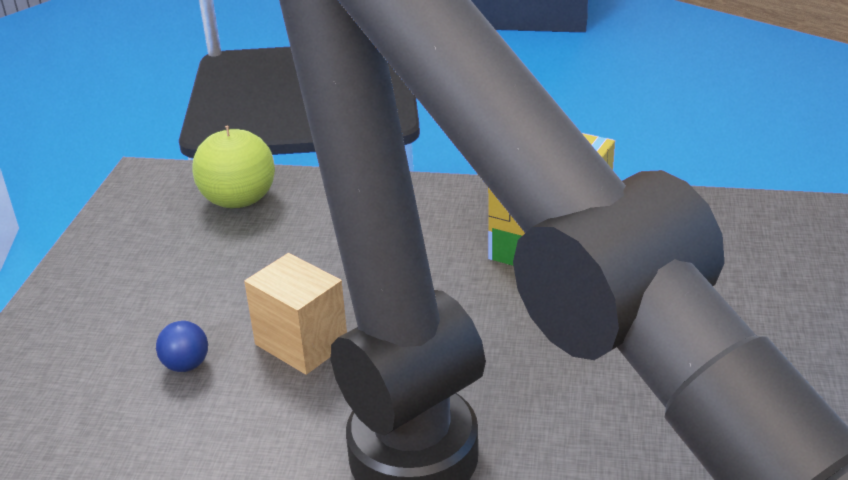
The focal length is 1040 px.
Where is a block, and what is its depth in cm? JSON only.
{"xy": [296, 311], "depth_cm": 77.1}
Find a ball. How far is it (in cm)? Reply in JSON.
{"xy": [182, 346], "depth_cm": 78.9}
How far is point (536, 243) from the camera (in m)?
0.488
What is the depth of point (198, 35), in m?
3.424
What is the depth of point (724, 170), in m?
2.601
